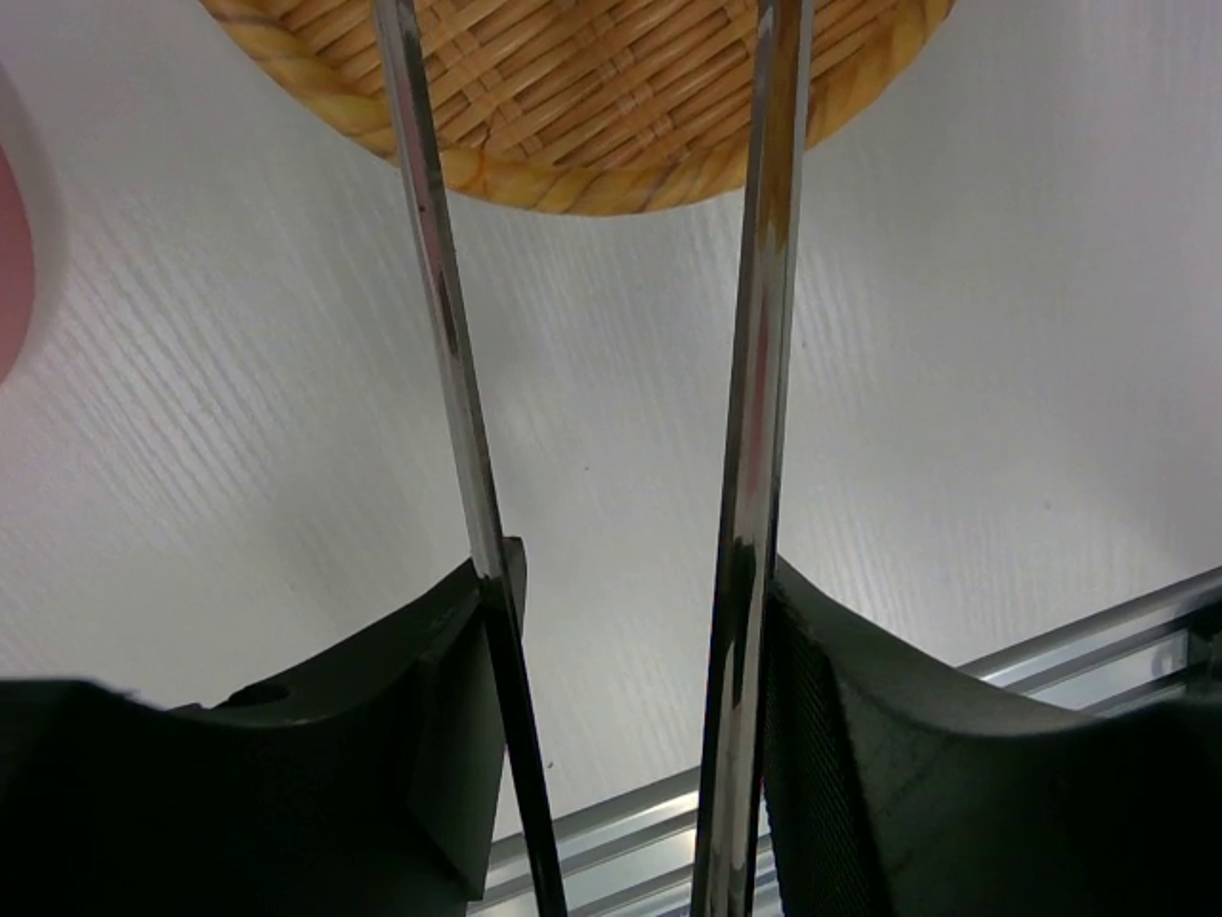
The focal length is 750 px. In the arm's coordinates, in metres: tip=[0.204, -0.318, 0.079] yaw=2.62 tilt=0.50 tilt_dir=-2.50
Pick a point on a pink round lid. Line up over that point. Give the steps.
Pink round lid: pixel (14, 228)
Going straight down, the gripper lands at: (579, 438)
Offset right in the image ≈ -0.120 m
Offset up in the image ≈ 0.061 m
Image right, in the arm's axes = (cos(yaw), sin(yaw)) = (cos(2.62), sin(2.62)) = (-0.867, 0.498)
Image up, in the arm's axes = (-sin(yaw), cos(yaw)) = (-0.498, -0.867)
Move = offset right × image right + offset up × image up = -0.120 × (-0.867, 0.498) + 0.061 × (-0.498, -0.867) = (0.074, -0.113) m
Target = tip + move = (0.204, -0.318) + (0.074, -0.113) = (0.278, -0.431) m
Length of the move = √(0.074² + (-0.113)²) = 0.135 m
Already lined up (within 0.02 m)? 0.135 ≥ 0.02, so no
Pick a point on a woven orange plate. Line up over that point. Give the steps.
Woven orange plate: pixel (575, 106)
Going straight down, the gripper lands at: (579, 438)
Offset right in the image ≈ -0.001 m
Offset up in the image ≈ 0.084 m
Image right, in the arm's axes = (cos(yaw), sin(yaw)) = (cos(2.62), sin(2.62)) = (-0.867, 0.498)
Image up, in the arm's axes = (-sin(yaw), cos(yaw)) = (-0.498, -0.867)
Move = offset right × image right + offset up × image up = -0.001 × (-0.867, 0.498) + 0.084 × (-0.498, -0.867) = (-0.041, -0.073) m
Target = tip + move = (0.204, -0.318) + (-0.041, -0.073) = (0.163, -0.391) m
Length of the move = √((-0.041)² + (-0.073)²) = 0.084 m
Already lined up (within 0.02 m)? 0.084 ≥ 0.02, so no
